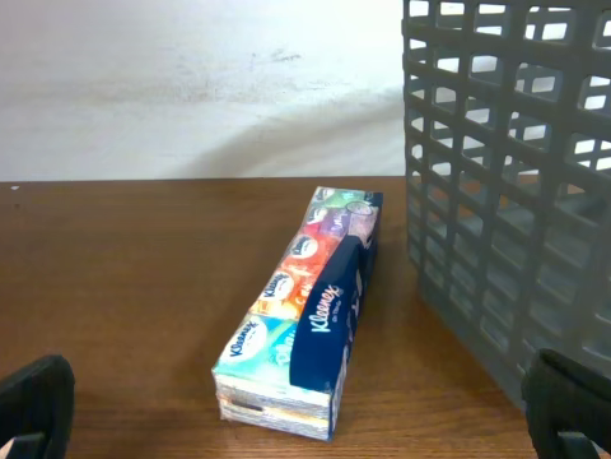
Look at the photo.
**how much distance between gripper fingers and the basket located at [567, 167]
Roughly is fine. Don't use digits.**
One hundred forty-eight millimetres.

